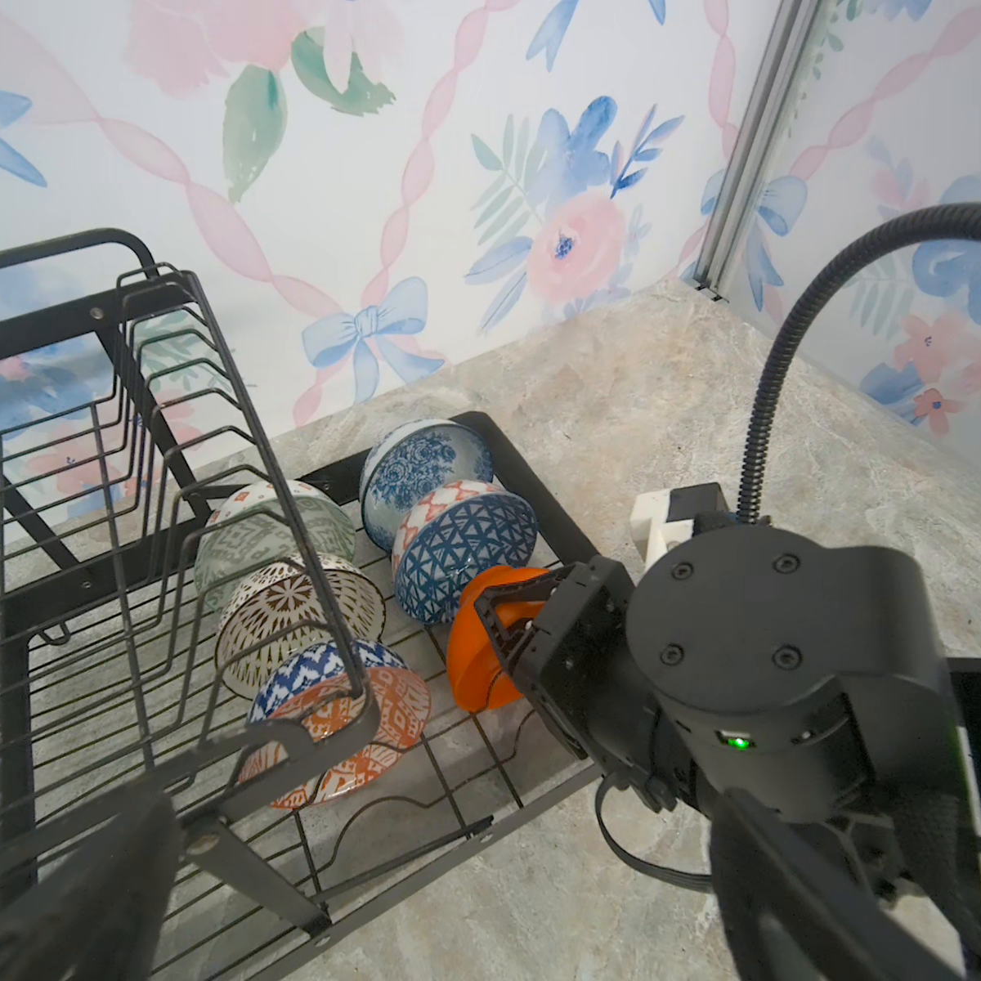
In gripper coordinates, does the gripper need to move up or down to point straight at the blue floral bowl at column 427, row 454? Down.
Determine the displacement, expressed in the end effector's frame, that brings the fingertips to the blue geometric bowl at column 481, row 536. 30 mm to the right, 103 mm down and 272 mm forward.
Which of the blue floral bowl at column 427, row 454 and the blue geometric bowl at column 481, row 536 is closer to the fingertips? The blue geometric bowl.
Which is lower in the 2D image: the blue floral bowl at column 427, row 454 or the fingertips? The fingertips.
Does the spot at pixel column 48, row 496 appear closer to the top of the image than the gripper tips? Yes.
